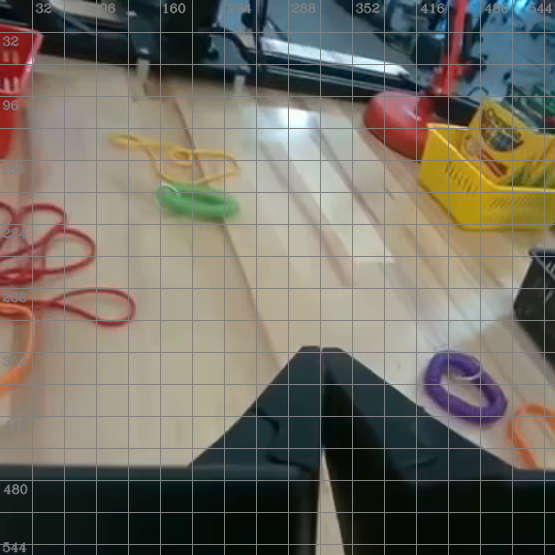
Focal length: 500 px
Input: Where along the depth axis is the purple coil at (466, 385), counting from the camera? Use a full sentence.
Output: The purple coil at (466, 385) sits 32.2cm from the camera.
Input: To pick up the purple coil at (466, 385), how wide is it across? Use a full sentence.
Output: In reality, the purple coil at (466, 385) is 5.3cm wide.
